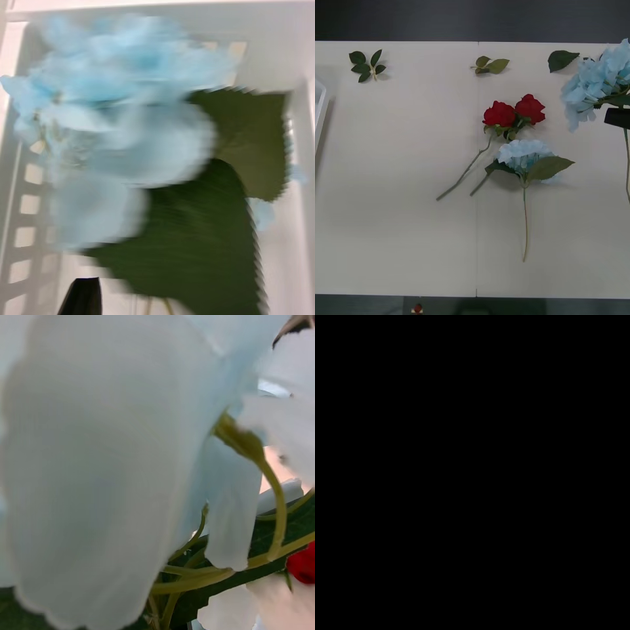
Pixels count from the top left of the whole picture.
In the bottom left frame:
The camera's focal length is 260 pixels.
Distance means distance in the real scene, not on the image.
measured distance pixel [278, 581] to pixel [301, 560] ... 0.040 m
measured distance pixel [304, 558] to pixel [296, 576] ... 0.025 m
measured distance pixel [266, 595] to pixel [263, 616] ... 0.027 m
lens-to-pixel [301, 560] distance ... 0.328 m
pixel [304, 558] depth from viewpoint ... 0.327 m
distance camera to pixel [296, 576] ... 0.322 m
